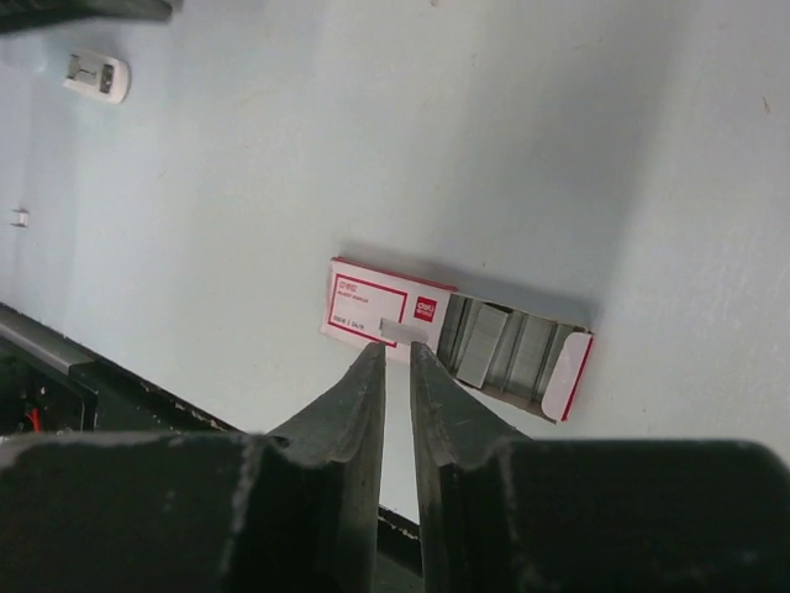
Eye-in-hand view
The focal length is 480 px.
fingertips to the box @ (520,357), forward component along the tool axis only? No need to be exact.
1 inch
Lateral offset direction of the box relative to the TCP: left or right?
[A] left [B] right
B
